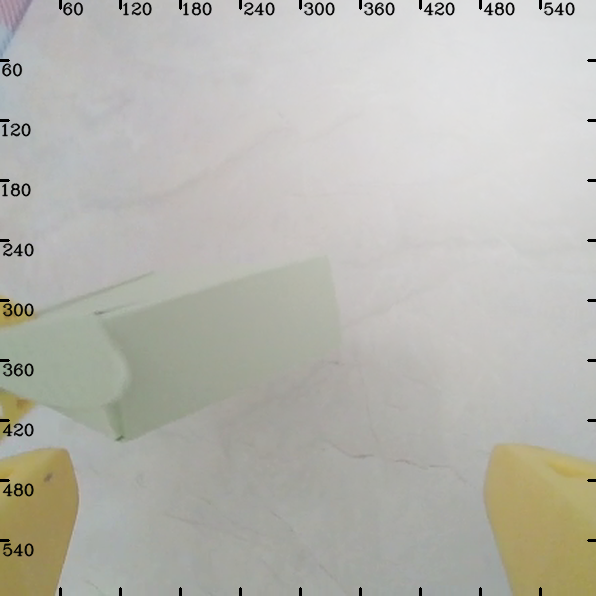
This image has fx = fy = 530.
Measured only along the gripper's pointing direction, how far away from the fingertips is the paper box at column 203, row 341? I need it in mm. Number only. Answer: 83
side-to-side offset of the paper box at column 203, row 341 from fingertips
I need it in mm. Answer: left by 25
